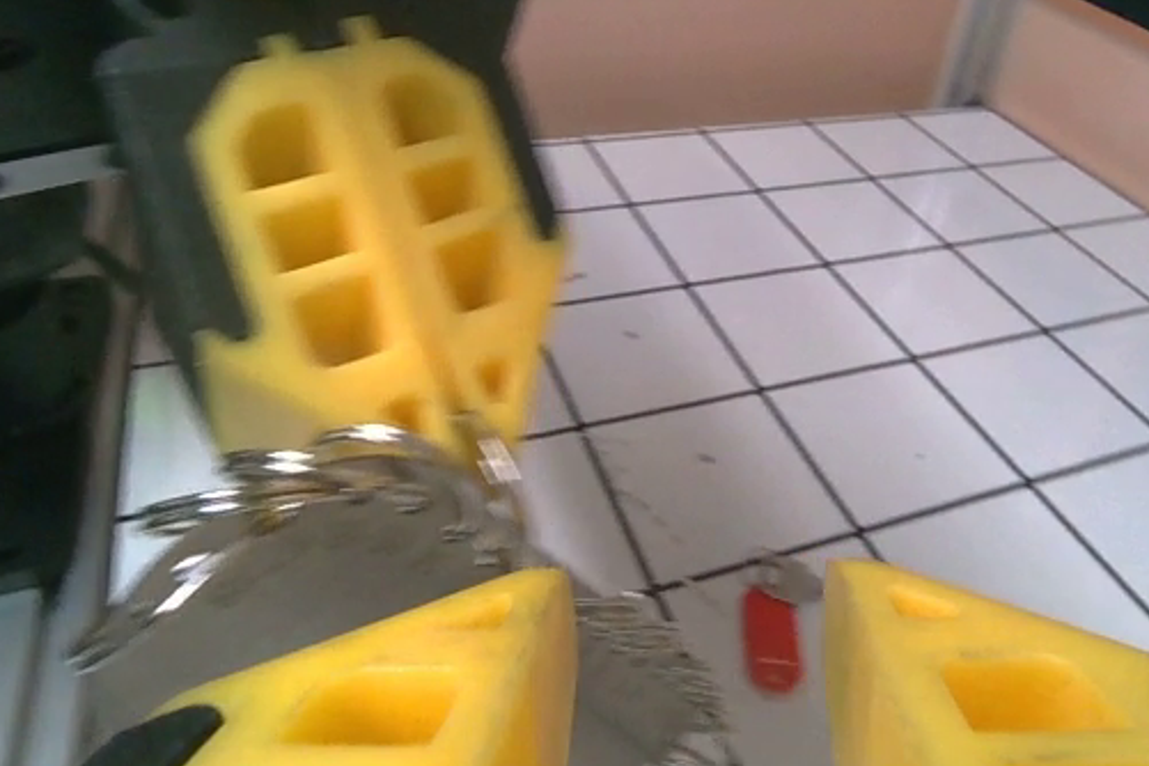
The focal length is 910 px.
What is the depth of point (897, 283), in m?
0.584
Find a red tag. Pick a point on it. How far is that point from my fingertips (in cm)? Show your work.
Where the fingertips would meet: pixel (698, 612), depth ≈ 9.3 cm
Red tag: pixel (767, 622), depth ≈ 36.2 cm
Forward = object depth - fingertip depth = 36.2 - 9.3 = 26.9 cm
Right of the fingertips ≈ 3.4 cm
Down from the fingertips ≈ 10.4 cm
Total distance = sqrt(forward^2 + right^2 + down^2) = sqrt(26.9^2 + 3.4^2 + 10.4^2) = 29.0 cm
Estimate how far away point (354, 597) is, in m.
0.112
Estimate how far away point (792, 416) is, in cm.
46.8
